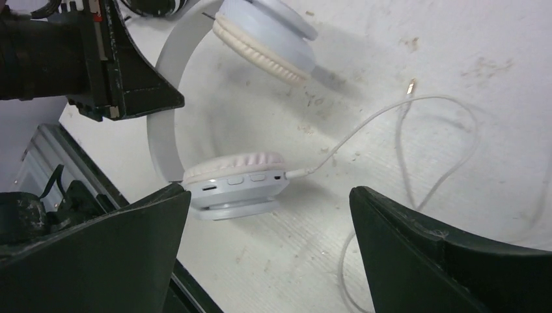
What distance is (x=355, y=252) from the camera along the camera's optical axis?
10.56 inches

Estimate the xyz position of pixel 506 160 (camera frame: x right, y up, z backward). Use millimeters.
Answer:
(190, -3, -228)

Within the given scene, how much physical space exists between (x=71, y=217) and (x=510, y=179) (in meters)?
0.520

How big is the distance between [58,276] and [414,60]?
30.5cm

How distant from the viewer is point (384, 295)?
10.6 centimetres

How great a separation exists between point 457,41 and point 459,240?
0.257 meters

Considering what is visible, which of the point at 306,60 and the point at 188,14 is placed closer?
the point at 306,60

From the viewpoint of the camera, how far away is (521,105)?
230mm

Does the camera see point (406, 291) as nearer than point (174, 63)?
Yes

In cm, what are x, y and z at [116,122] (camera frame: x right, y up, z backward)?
(-26.3, 5.5, -46.7)

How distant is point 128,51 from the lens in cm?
24.1

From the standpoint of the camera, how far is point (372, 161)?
0.275 meters

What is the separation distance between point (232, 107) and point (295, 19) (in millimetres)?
176

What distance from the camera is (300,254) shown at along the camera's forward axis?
0.292m

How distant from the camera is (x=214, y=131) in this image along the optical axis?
37.0cm

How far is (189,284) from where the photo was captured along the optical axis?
350 mm

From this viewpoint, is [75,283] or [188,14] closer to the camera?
[75,283]
